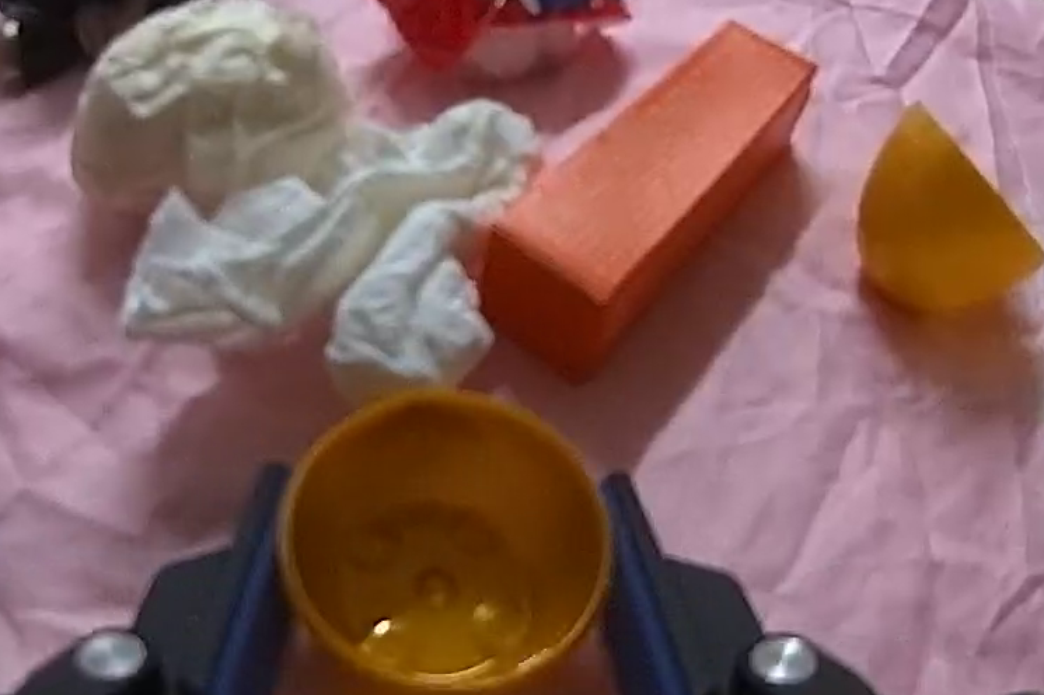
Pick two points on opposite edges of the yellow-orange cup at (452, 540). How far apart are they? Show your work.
True size: about 4.1 cm
Edges: (282, 540), (610, 540)
Size in the image = 610 - 282 = 328 px
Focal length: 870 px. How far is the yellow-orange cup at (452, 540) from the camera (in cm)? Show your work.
Depth = focal length * true size / size in the image = 870 * 4.1 / 328 = 10.9 cm
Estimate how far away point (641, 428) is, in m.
0.139
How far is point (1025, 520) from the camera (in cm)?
12.1
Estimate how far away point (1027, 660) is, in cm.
10.5
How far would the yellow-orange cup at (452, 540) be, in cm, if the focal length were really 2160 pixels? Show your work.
Depth = focal length * true size / size in the image = 2160 * 4.1 / 328 = 27.0 cm
